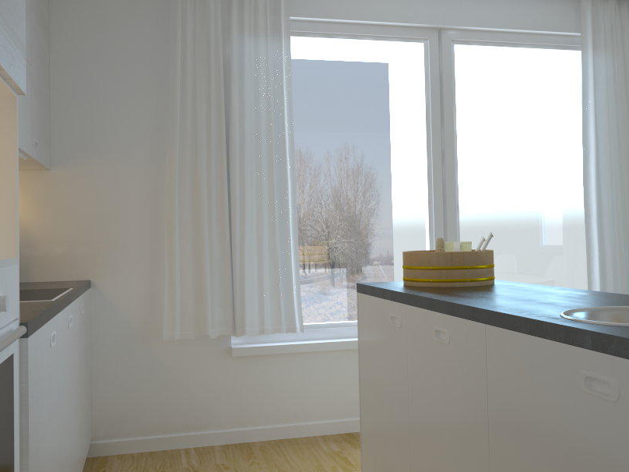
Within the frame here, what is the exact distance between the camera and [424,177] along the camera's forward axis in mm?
4331

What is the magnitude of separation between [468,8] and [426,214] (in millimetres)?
1330

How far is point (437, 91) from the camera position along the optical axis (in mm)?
4320

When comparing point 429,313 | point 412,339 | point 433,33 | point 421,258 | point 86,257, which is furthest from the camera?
point 433,33

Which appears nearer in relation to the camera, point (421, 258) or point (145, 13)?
point (421, 258)

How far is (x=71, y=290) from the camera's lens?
3.02 meters

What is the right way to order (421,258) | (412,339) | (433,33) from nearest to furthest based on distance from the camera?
(412,339), (421,258), (433,33)

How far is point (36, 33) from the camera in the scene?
331 centimetres

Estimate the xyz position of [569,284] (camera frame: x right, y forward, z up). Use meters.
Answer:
(1.69, 4.57, -0.32)

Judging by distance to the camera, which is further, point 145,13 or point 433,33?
point 433,33

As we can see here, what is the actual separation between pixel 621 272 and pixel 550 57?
1.48 m

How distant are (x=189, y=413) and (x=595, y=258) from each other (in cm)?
270

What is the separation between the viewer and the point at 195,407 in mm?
3903

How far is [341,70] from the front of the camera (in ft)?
13.8

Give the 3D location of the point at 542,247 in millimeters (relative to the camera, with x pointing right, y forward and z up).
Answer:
(1503, 4522, -74)

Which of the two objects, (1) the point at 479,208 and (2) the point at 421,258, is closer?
(2) the point at 421,258

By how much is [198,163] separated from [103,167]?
52cm

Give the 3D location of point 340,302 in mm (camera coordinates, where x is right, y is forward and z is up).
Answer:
(159, 4197, -403)

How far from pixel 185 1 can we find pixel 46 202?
53.1 inches

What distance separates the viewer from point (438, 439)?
2.22m

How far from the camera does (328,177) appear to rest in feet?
13.7

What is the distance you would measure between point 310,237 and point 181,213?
2.60 feet

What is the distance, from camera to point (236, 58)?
12.8 ft
